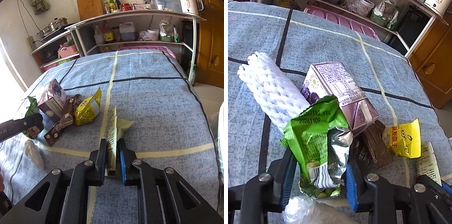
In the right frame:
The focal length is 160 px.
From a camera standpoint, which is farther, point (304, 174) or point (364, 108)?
point (364, 108)

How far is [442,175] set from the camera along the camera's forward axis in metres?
0.21

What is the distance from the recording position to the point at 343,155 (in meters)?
0.10

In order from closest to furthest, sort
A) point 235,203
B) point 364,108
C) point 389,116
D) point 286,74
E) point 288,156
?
point 235,203 < point 288,156 < point 364,108 < point 286,74 < point 389,116

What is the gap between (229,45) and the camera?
17.1 cm

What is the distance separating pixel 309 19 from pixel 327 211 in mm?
346

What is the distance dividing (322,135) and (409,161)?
147mm

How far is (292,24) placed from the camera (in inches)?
10.57

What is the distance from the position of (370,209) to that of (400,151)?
0.11 meters

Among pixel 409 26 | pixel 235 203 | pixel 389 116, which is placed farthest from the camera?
pixel 409 26

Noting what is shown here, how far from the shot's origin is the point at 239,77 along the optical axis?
0.499ft

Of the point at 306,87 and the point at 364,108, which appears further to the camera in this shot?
the point at 306,87

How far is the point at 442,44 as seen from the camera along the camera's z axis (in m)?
0.99

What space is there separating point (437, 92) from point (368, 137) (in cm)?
155.0

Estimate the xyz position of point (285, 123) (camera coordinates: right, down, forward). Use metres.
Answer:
(-0.046, 0.010, 0.130)

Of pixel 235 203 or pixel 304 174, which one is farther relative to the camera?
pixel 304 174

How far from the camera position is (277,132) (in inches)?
5.52

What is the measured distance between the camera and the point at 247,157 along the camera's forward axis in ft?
0.38

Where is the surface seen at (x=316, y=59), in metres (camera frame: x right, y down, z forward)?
(-0.034, -0.079, 0.234)

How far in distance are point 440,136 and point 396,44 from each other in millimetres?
1093

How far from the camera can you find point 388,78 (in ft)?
0.98

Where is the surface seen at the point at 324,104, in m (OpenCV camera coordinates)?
(-0.011, -0.005, 0.110)

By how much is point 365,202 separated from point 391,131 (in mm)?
122
